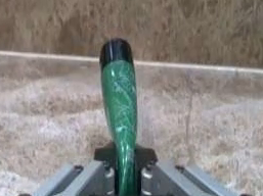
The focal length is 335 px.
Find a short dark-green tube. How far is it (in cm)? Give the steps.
Location: (119, 106)
Opposite edges: (107, 118), (137, 116)
Apparent size = sqrt((137 - 107)**2 + (118 - 116)**2) = 30 px
True size ~ 1.9 cm
Distance from the camera = focal length * true size / apparent size = 335 * 1.9 / 30 = 21.2 cm
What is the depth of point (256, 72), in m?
0.348
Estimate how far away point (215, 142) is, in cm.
25.6
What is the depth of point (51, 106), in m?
0.301
